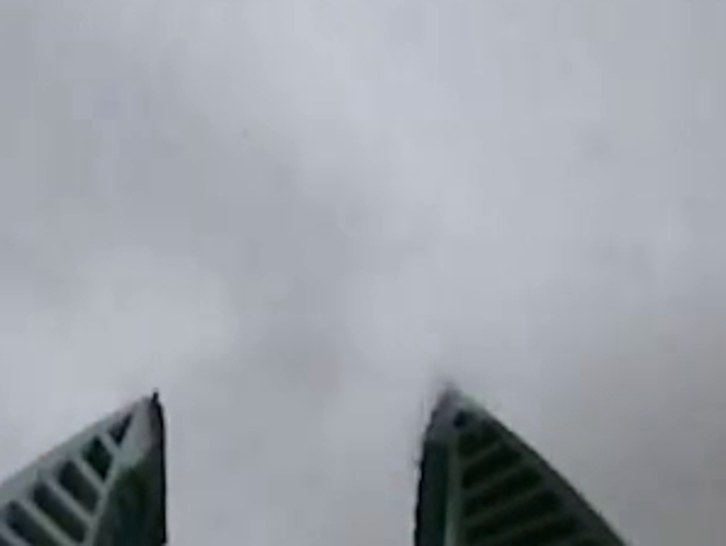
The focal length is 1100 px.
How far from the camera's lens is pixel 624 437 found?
0.160 meters

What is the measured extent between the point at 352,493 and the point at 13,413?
0.048 metres

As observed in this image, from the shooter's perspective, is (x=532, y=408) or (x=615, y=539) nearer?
(x=615, y=539)

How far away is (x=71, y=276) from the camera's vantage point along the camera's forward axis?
0.474ft

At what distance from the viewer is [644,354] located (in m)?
0.159

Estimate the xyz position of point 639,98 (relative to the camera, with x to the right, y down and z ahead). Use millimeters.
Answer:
(37, -24, 155)

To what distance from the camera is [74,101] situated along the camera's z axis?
0.142 m

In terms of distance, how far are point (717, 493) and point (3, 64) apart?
115 millimetres

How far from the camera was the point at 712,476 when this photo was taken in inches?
6.39

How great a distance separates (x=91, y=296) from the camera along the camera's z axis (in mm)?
145

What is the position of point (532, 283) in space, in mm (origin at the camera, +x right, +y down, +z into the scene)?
(23, 1, 155)

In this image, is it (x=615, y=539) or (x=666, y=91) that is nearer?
(x=615, y=539)

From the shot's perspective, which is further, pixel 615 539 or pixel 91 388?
pixel 91 388

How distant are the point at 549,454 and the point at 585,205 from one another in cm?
3.5

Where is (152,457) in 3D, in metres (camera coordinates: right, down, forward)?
(-0.023, 0.020, 0.119)

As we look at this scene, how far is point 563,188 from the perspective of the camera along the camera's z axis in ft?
0.508

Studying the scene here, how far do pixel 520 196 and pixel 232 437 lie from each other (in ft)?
0.168

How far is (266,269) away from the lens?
14.9 cm

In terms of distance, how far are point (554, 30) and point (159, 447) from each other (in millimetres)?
78

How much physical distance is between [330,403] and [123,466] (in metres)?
0.044

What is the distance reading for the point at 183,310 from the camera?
0.148 metres
